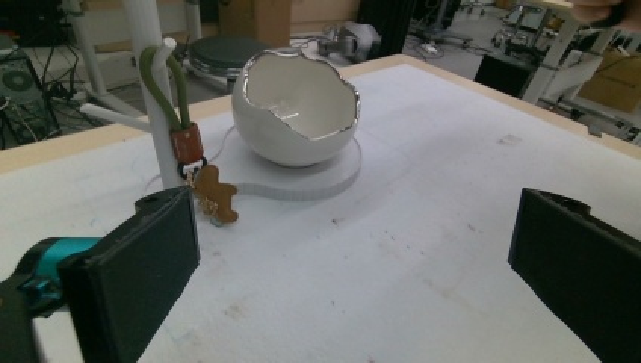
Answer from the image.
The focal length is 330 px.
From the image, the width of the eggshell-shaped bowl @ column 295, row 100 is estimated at 12 centimeters.
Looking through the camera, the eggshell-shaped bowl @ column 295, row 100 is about 39 centimeters away.
